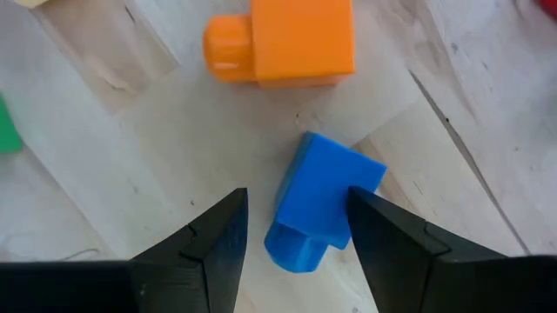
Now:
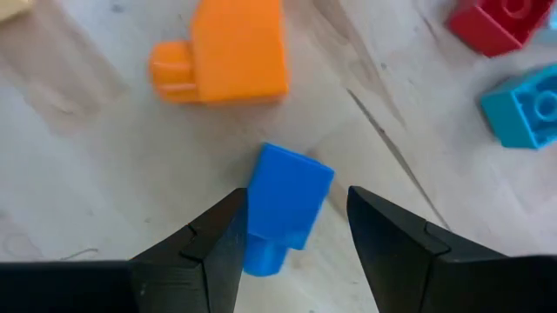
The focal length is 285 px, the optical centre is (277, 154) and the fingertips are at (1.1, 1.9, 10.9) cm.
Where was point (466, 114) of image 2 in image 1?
[551, 105]
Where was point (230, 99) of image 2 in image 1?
[287, 79]
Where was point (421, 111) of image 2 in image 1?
[495, 100]
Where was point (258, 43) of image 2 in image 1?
[323, 15]
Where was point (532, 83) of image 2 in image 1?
out of view
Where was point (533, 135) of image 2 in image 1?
out of view
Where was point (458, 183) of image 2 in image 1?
[532, 182]
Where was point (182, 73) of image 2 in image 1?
[237, 49]
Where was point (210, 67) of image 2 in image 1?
[268, 42]
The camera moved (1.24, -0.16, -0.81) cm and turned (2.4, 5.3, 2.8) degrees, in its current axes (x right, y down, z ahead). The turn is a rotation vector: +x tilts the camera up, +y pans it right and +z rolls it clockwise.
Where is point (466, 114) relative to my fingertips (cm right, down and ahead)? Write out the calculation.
Same point in image 1: (551, 105)
Lens distortion: small
Corrected for the turn = (551, 105) rotated by (-2.4, -5.3, -2.8) degrees = (501, 109)
Disparity in x = 501 − 466 = 35 px
Pixels from centre = 501 − 277 = 224 px
Depth = (focal length × move right − pixels from centre × move ahead) / disparity = (285 × 1.24 − 224 × (-0.81)) / 35 = (353.4 − (-181.44)) / 35 = 534.84 / 35 = 15.3 cm
Right of the camera ≈ 10.3 cm
Down from the camera ≈ -2.2 cm
From the fingertips = (right, down, depth) − fingertips = (10.3, -2.2, 15.3) − (1.1, 1.9, 10.9) = (9.2, -4.1, 4.4) cm
Between the fingers? no
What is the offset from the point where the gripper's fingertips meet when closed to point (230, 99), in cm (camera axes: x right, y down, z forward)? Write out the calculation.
Same point in image 1: (287, 79)
Lens distortion: small
Corrected for the turn = (287, 79) rotated by (-2.4, -5.3, -2.8) degrees = (257, 92)
Disparity in x = 257 − 230 = 27 px
Pixels from centre = 257 − 277 = -20 px
Depth = (focal length × move right − pixels from centre × move ahead) / disparity = (285 × 1.24 − (-20) × (-0.81)) / 27 = (353.4 − 16.2) / 27 = 337.2 / 27 = 12.5 cm
Right of the camera = (x − centre x) × depth / focal length = (230 − 277) × 12.5 / 285 = -2.1 cm
Down from the camera = (y − centre y) × depth / focal length = (99 − 154) × 12.5 / 285 = -2.4 cm
From the fingertips = (right, down, depth) − fingertips = (-2.1, -2.4, 12.5) − (1.1, 1.9, 10.9) = (-3.2, -4.3, 1.6) cm
Between the fingers? no
